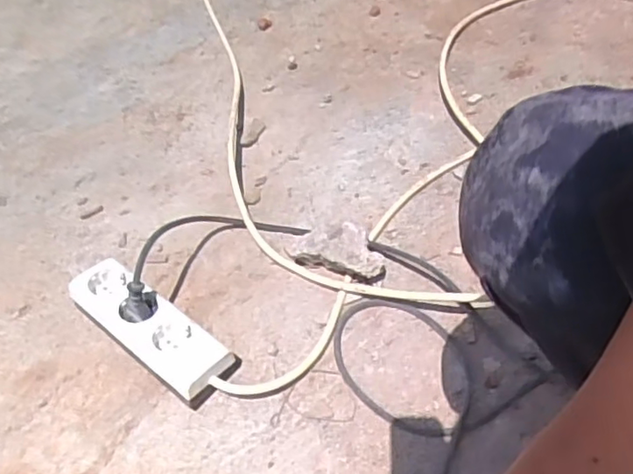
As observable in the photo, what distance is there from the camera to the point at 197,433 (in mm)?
581

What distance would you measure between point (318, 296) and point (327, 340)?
0.185ft

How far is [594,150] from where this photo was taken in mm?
232

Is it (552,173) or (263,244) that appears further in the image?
(263,244)

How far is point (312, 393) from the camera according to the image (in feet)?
1.94

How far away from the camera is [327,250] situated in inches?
25.48

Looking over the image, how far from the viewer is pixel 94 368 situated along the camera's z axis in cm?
63.9

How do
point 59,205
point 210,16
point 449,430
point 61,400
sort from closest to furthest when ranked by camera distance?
point 449,430 → point 61,400 → point 59,205 → point 210,16

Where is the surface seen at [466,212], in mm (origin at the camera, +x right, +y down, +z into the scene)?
(68, -11, 275)

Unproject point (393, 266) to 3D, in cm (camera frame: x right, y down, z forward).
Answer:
(8.5, 3.2, 67.0)

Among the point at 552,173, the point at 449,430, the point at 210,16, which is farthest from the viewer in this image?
the point at 210,16

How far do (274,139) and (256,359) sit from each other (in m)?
0.33

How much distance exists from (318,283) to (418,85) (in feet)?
1.17

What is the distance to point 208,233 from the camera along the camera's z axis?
724 millimetres

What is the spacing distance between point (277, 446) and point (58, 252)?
1.208 feet

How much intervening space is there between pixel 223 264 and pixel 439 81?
39.6 cm

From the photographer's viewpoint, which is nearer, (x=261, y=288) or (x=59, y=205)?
(x=261, y=288)

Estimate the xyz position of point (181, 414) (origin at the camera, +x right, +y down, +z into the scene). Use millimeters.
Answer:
(-129, 170, 594)

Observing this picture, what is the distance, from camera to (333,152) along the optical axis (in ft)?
2.62

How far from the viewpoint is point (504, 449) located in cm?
54.2

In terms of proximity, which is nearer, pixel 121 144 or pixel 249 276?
pixel 249 276

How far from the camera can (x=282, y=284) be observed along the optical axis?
26.55 inches

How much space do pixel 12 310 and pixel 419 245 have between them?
46.0cm
